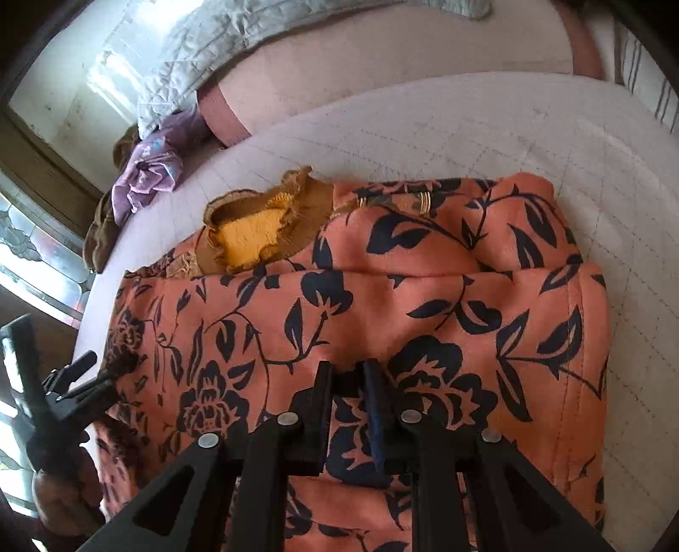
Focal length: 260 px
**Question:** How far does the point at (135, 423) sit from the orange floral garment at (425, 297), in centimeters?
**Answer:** 23.8

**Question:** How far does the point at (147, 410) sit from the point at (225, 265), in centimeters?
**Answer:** 14.5

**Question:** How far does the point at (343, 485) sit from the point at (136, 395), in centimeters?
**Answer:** 20.7

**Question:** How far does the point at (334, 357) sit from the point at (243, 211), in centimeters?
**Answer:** 16.5

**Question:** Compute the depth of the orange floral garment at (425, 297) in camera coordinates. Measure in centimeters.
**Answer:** 10.4

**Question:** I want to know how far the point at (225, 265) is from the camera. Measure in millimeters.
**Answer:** 200

